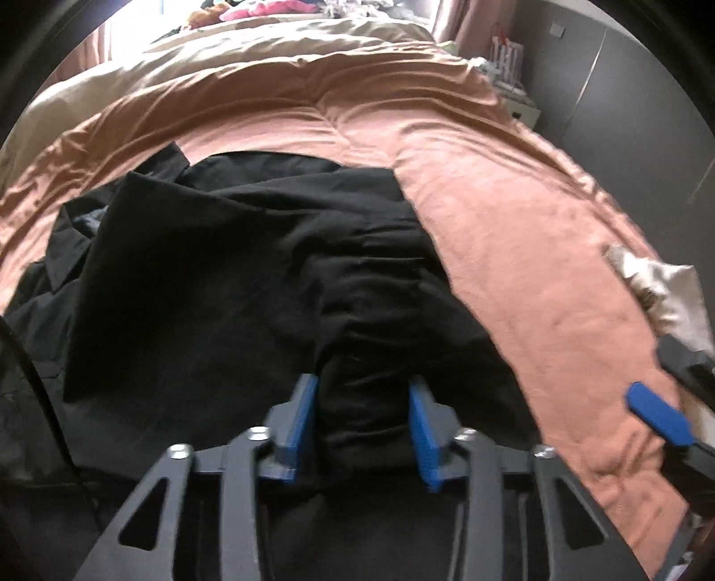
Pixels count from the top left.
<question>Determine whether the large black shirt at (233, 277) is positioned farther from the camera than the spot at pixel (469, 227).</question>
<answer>nope</answer>
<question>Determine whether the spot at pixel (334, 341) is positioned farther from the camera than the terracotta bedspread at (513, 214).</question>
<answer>nope</answer>
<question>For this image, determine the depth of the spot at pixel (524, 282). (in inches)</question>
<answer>7.6 inches</answer>
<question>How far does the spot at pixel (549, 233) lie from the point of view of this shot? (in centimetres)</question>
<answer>23.2 centimetres</answer>
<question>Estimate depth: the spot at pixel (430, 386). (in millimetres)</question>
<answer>116 millimetres</answer>
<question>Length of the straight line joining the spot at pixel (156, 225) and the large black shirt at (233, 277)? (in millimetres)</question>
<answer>54 millimetres</answer>
